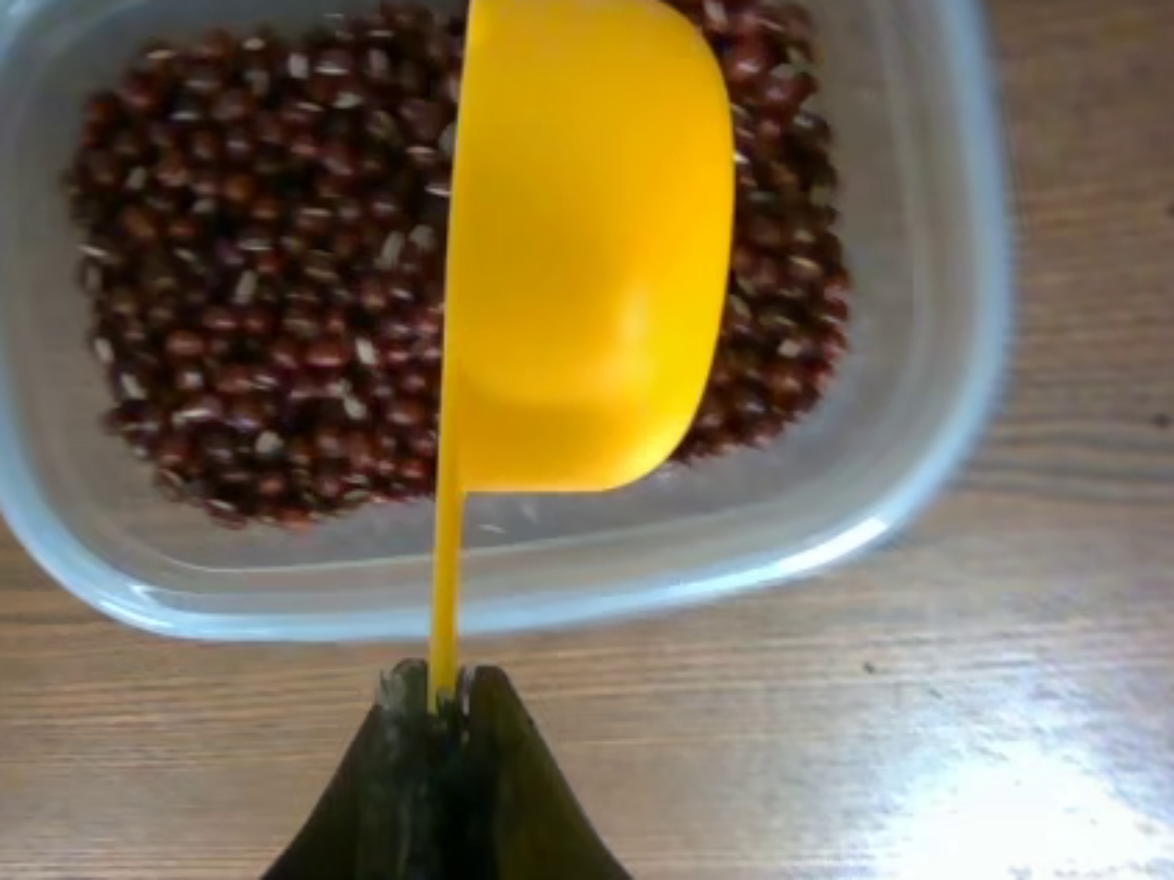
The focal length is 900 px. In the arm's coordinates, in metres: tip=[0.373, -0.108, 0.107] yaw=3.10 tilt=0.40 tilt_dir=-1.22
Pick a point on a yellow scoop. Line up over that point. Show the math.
Yellow scoop: at (595, 134)
Going straight down, the gripper lands at: (507, 591)
Error right in the image ≈ 0.013 m
Error up in the image ≈ 0.062 m
Image right, in the arm's axes = (cos(yaw), sin(yaw)) = (cos(3.10), sin(3.10)) = (-0.999, 0.042)
Image up, in the arm's axes = (-sin(yaw), cos(yaw)) = (-0.042, -0.999)
Move = error right × image right + error up × image up = 0.013 × (-0.999, 0.042) + 0.062 × (-0.042, -0.999) = (-0.016, -0.061) m
Target = tip + move = (0.373, -0.108) + (-0.016, -0.061) = (0.357, -0.169) m
Length of the move = √((-0.016)² + (-0.061)²) = 0.063 m
Lined up before moving (within 0.02 m)? 0.063 ≥ 0.02, so no
